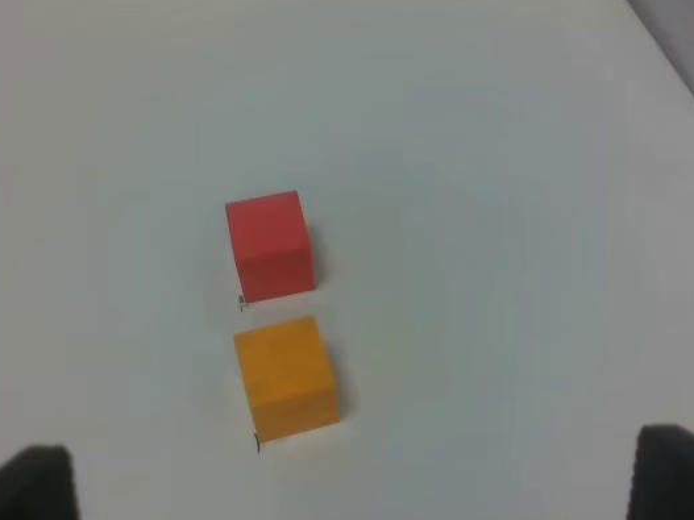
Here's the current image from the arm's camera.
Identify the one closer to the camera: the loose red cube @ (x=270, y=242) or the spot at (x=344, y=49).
The loose red cube @ (x=270, y=242)
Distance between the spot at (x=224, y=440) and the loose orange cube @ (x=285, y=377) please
0.055 metres
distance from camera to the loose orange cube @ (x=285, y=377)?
0.370 metres
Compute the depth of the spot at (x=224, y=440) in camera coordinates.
0.397 metres
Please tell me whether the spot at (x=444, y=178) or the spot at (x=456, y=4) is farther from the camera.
The spot at (x=456, y=4)
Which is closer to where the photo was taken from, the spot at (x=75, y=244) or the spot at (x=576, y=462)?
The spot at (x=576, y=462)
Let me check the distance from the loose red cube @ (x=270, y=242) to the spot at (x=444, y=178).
0.146 metres
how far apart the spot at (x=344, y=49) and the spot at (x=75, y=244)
0.250 metres
